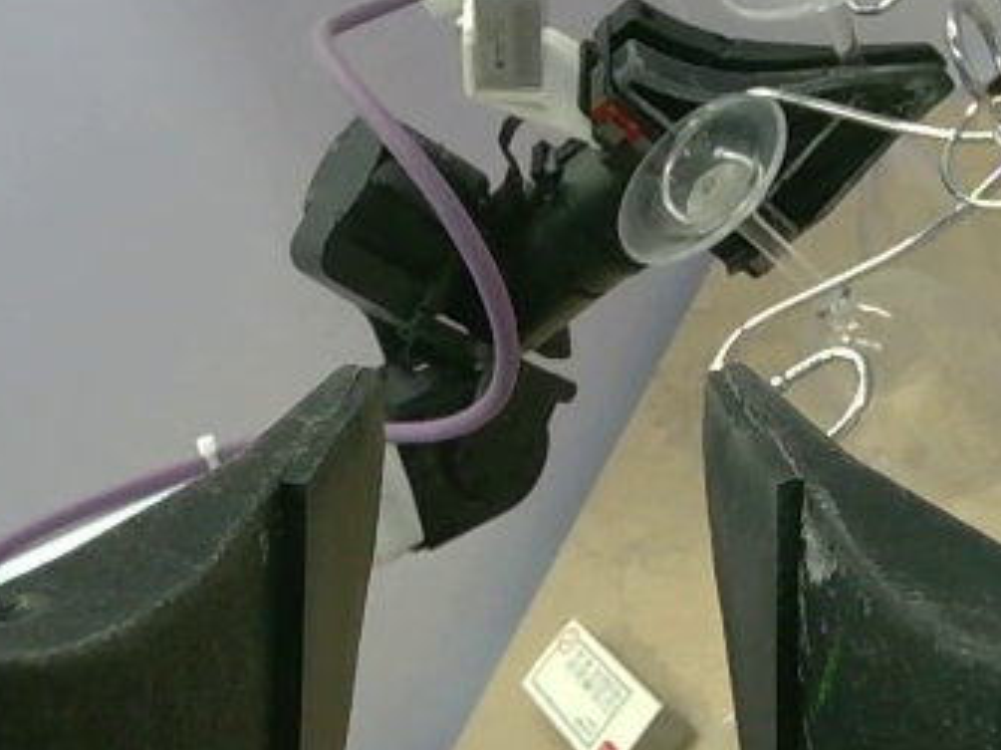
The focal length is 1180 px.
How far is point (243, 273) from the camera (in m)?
0.787
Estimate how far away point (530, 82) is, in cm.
40.8
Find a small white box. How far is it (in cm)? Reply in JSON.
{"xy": [596, 700], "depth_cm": 70.9}
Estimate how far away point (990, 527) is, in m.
0.645
